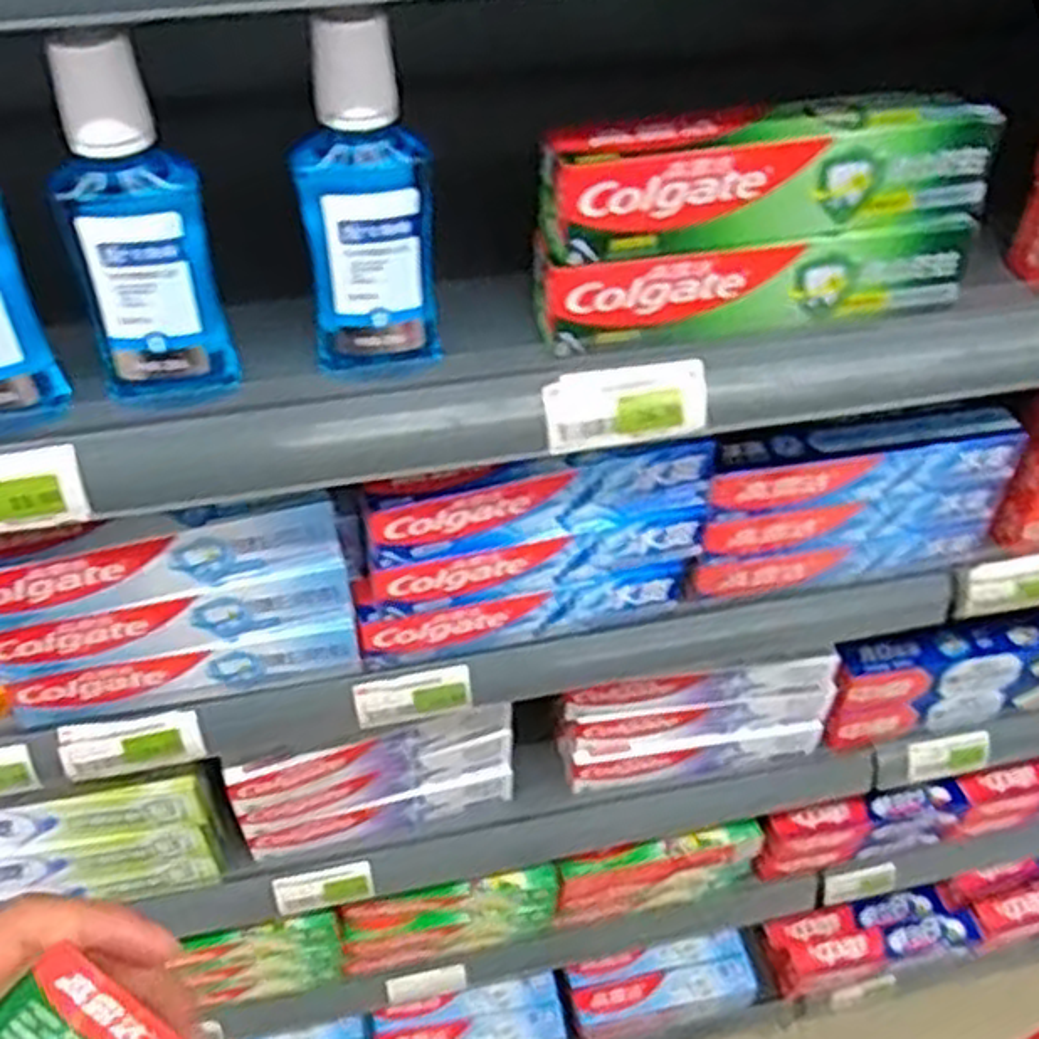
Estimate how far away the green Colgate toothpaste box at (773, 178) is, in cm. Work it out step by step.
Opposite edges: (540, 202), (997, 146)
Physical size ≈ 24.0 cm
Size in pixels = sqrt((997 - 540)^2 + (202 - 146)^2) = 460 px
Focal length ≈ 1090 px
Distance = focal length * physical size / size in pixels = 1090 * 24.0 / 460 = 56.9 cm
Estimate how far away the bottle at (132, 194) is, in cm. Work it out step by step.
Opposite edges: (89, 31), (170, 398)
Physical size ≈ 18.0 cm
Size in pixels = sqrt((170 - 89)^2 + (398 - 31)^2) = 376 px
Distance = focal length * physical size / size in pixels = 1090 * 18.0 / 376 = 52.2 cm
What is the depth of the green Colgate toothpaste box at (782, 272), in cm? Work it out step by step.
Opposite edges: (534, 294), (965, 272)
Physical size ≈ 23.9 cm
Size in pixels = sqrt((965 - 534)^2 + (294 - 272)^2) = 432 px
Distance = focal length * physical size / size in pixels = 1090 * 23.9 / 432 = 60.3 cm
